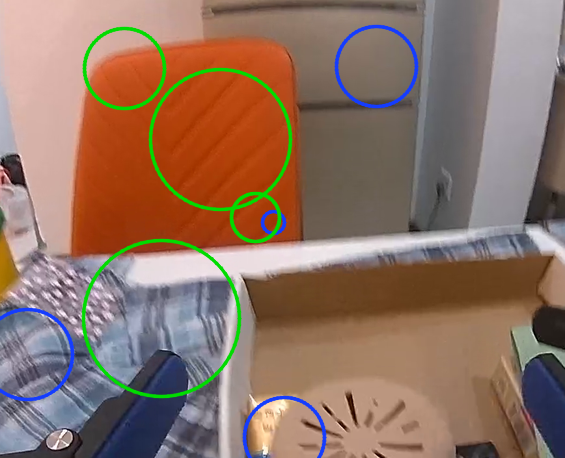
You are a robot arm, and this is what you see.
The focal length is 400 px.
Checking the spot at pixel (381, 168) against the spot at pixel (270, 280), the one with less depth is the spot at pixel (270, 280).
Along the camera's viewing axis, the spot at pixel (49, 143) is 1403 millimetres out.
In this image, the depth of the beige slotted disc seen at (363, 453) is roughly 152 millimetres.
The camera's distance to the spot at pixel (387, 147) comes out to 978 millimetres.
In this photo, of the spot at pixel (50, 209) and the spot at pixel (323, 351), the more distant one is the spot at pixel (50, 209).
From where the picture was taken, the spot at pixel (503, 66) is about 938 millimetres away.
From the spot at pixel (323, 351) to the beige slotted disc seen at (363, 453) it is 98 millimetres.
